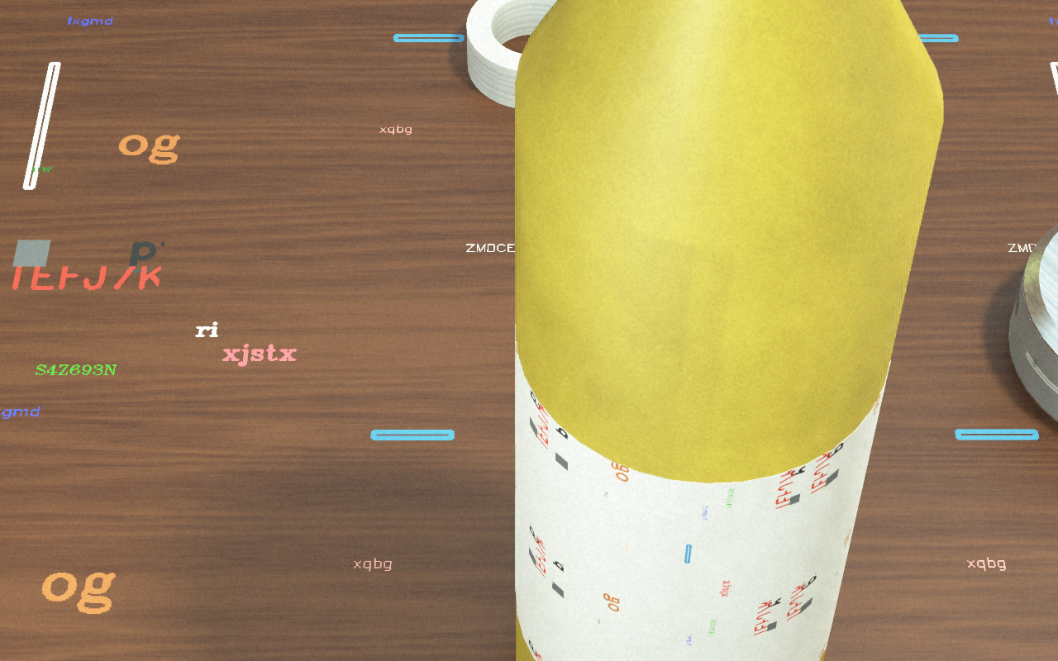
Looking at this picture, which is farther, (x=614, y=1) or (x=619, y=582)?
(x=619, y=582)

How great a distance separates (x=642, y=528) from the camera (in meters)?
0.471

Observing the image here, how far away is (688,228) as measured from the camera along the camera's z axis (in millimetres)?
393

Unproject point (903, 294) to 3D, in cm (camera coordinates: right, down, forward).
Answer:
(8.1, -0.8, 44.4)

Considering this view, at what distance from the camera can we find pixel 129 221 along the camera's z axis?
71.4 cm

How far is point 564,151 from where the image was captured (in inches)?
15.87

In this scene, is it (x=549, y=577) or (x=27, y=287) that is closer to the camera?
(x=549, y=577)

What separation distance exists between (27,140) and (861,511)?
1.070 ft

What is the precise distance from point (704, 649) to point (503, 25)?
32.6 cm

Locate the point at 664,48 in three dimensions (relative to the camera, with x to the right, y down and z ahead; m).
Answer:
(0.025, -0.053, 0.383)

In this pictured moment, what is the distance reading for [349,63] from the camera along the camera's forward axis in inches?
30.12

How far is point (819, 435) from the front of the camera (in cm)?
45.1

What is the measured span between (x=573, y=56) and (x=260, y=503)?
276mm

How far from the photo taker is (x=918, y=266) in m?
0.702

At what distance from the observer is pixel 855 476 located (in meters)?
0.484

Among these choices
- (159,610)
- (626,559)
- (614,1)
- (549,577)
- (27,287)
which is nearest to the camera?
(614,1)

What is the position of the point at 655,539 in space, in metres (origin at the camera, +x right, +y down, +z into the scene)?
(0.029, 0.048, 0.473)

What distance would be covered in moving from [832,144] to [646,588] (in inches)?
5.62

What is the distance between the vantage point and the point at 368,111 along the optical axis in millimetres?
749

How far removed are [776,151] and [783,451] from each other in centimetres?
8.7

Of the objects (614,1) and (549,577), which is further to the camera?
(549,577)

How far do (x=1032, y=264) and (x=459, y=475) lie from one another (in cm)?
19.6

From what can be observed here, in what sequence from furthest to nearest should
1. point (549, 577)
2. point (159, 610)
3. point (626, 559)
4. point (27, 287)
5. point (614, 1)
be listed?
point (27, 287) > point (159, 610) > point (549, 577) > point (626, 559) > point (614, 1)
